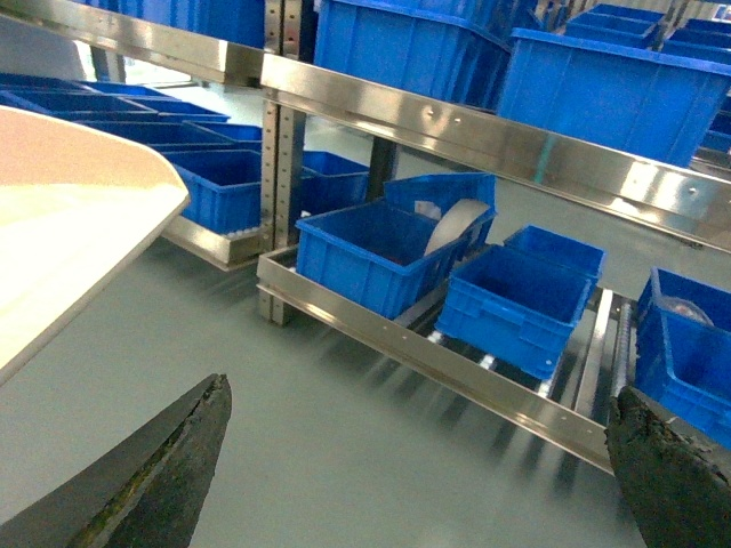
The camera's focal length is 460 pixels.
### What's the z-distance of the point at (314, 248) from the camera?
127.6 cm

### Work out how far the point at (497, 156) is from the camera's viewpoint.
87.1 cm

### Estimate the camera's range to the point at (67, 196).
30.8 cm

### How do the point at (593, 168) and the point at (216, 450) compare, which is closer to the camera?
the point at (216, 450)

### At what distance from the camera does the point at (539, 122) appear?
84.0 cm

